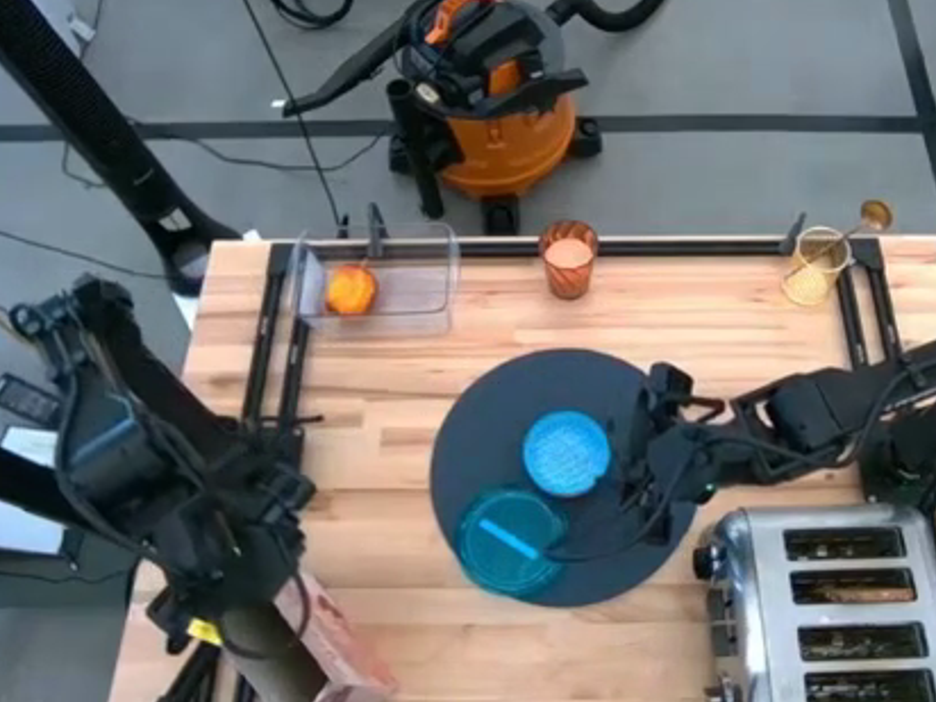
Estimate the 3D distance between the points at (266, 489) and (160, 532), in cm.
15.7
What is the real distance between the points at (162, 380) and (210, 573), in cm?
33.5
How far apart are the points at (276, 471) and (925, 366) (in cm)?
61.9
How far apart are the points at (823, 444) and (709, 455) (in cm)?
9.7
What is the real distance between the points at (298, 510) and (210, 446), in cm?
24.5
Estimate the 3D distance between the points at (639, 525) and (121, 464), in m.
0.438
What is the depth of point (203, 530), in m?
0.570
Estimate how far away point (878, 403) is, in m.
0.614
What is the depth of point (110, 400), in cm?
57.1
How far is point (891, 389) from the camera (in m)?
0.618
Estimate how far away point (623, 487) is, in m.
0.719
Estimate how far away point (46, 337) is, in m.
0.623
